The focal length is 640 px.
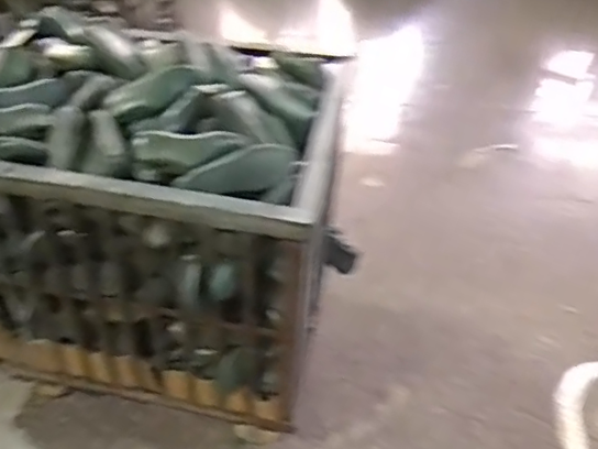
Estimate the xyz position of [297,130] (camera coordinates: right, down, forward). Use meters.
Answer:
(-0.005, -0.186, 1.290)

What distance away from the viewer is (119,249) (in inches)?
46.94

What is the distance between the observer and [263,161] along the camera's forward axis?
3.592ft

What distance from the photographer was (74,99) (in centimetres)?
120.3

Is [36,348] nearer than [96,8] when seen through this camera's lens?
Yes

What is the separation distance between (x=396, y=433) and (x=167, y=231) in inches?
34.20

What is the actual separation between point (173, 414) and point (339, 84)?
93.5 cm

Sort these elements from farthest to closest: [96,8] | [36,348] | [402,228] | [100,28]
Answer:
[402,228], [96,8], [36,348], [100,28]

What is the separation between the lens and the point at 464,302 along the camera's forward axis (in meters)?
1.80

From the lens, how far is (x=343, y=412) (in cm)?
167.3

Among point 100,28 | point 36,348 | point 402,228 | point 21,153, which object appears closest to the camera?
point 21,153

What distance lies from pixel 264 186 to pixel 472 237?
1460 millimetres

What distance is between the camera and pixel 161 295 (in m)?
1.26

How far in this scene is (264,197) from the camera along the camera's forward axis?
1.10 m

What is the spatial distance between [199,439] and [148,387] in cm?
24.3

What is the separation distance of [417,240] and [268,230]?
4.556 feet

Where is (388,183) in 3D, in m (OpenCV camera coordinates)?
(0.362, -0.166, 2.661)

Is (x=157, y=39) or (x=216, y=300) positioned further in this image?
(x=157, y=39)

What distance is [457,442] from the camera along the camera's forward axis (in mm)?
1725

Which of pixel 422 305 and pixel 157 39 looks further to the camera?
pixel 422 305

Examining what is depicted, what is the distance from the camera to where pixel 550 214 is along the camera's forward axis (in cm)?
233.2

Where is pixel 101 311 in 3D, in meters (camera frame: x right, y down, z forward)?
(-0.418, 0.185, 1.317)

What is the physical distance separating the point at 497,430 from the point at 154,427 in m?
0.90
